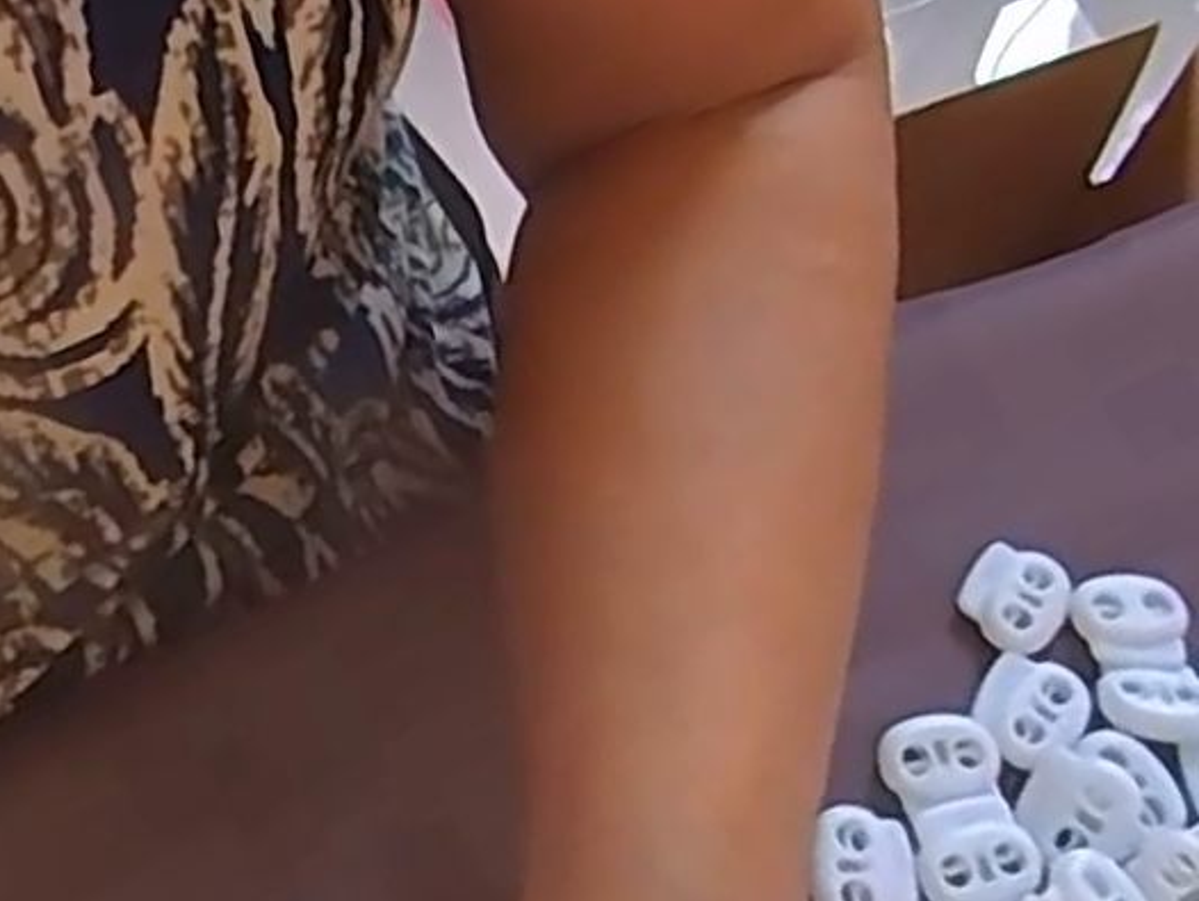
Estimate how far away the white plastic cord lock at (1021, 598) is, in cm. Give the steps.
Edges: (970, 568), (1063, 626)
True size ≈ 2.2 cm
Size in pixels = √((1063 - 970)² + (626 - 568)²) = 110 px
Focal length ≈ 1450 px
Depth = focal length · true size / size in pixels = 1450 · 2.2 / 110 = 29.0 cm
